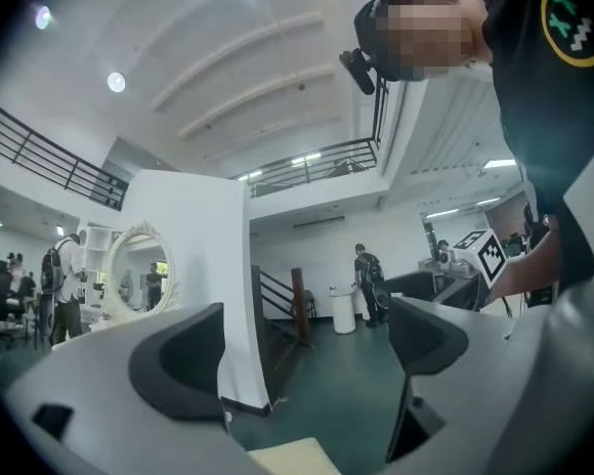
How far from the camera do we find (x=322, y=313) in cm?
375.8

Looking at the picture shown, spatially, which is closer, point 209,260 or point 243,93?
point 209,260

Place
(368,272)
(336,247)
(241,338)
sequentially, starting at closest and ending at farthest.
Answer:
(241,338) → (368,272) → (336,247)

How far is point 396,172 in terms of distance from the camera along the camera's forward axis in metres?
2.314

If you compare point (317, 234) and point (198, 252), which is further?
point (317, 234)

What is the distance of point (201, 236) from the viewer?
1.388 metres

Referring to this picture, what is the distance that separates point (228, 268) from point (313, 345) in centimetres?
209.8

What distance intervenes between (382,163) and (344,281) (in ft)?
9.426

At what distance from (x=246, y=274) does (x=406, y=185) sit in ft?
11.383

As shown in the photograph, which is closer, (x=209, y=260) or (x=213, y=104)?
(x=209, y=260)

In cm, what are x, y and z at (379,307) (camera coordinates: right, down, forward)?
(177.6, 155.5, 296.2)

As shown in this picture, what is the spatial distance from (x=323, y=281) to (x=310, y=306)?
73.6 centimetres

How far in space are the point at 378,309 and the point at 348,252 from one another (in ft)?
5.242

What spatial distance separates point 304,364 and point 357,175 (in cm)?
348.0

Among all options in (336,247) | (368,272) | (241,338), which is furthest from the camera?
(336,247)

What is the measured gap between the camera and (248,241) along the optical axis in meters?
1.324

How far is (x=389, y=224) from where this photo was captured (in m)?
3.874

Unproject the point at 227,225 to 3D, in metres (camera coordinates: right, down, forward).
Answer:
(-0.617, -0.102, 1.321)

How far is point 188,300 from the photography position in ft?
4.112

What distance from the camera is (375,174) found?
2920 mm

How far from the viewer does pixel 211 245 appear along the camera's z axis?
52.25 inches

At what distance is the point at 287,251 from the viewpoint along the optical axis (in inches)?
169.66

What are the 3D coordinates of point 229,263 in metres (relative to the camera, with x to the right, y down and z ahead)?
(-0.555, 0.218, 1.228)
